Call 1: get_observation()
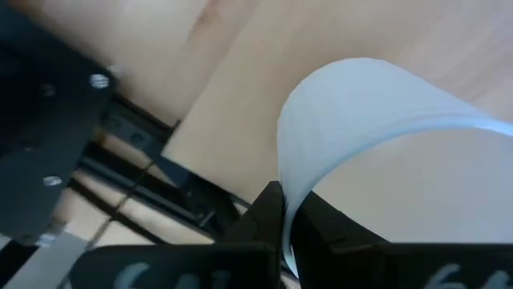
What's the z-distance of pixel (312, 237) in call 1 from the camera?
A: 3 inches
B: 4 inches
A

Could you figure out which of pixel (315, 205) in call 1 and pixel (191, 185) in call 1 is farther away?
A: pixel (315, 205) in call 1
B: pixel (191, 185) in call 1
B

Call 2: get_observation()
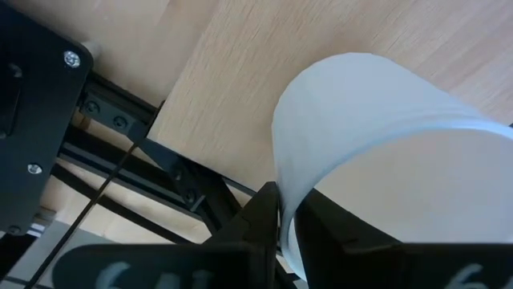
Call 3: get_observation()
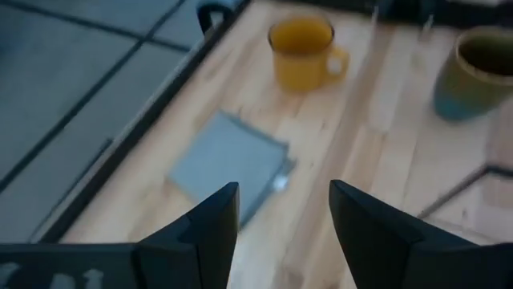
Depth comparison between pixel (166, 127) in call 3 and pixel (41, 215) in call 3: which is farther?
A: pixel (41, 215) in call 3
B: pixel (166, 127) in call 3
A

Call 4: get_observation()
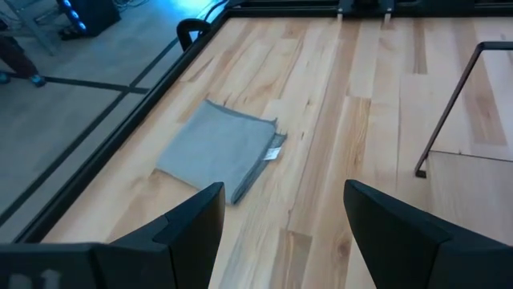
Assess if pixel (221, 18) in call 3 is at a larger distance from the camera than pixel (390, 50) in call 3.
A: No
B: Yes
B

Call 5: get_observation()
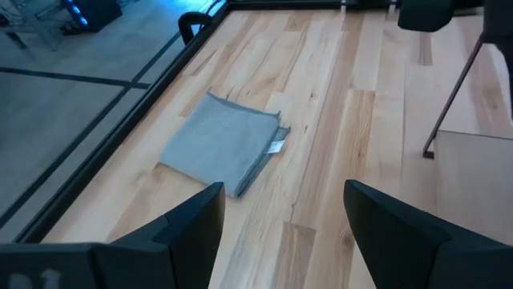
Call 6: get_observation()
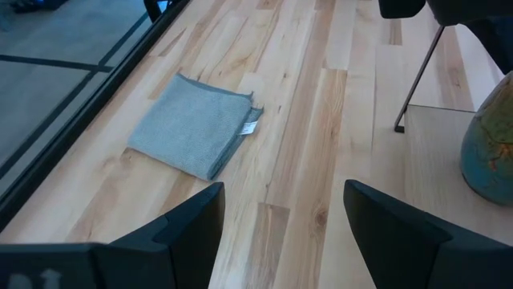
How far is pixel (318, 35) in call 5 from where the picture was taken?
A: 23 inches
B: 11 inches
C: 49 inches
A

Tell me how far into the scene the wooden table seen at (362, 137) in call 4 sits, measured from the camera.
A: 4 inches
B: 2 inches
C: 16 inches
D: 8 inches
C

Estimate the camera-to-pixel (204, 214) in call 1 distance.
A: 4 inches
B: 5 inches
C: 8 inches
C

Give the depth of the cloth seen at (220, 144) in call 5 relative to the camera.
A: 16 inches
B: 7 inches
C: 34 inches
A

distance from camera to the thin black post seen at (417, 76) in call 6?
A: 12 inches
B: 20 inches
A

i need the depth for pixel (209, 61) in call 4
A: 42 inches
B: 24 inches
B

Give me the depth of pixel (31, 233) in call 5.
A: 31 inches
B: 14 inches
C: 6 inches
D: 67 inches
B

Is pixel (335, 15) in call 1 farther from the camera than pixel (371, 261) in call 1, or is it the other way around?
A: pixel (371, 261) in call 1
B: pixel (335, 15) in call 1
B

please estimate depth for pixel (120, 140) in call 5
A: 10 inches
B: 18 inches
B

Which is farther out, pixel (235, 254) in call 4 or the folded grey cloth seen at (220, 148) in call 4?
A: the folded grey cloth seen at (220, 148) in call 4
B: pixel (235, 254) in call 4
A

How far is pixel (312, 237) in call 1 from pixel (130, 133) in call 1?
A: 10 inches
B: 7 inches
B

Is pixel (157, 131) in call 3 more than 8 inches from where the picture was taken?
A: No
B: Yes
B

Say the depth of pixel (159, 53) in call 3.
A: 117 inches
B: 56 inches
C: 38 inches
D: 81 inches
D

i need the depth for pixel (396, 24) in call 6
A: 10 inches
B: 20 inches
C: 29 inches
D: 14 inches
B

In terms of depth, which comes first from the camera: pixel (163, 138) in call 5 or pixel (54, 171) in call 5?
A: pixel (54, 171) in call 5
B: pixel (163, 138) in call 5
B

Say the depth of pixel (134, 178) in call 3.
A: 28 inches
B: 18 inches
B

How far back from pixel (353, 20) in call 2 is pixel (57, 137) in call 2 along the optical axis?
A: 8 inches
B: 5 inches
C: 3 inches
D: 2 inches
D

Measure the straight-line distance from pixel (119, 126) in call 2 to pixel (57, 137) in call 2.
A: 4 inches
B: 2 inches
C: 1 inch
B

